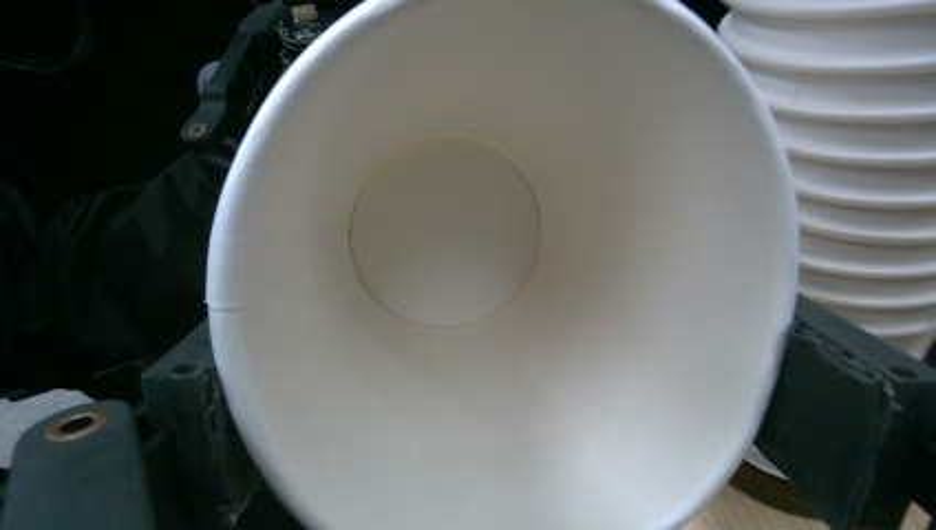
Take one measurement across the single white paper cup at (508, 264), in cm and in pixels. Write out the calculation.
Physical span: about 7.9 cm
Edge pixels: (210, 264), (795, 264)
Apparent span = 795 - 210 = 585 px
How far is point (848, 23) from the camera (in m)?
0.107
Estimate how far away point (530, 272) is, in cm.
12.8
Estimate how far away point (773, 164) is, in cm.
6.9
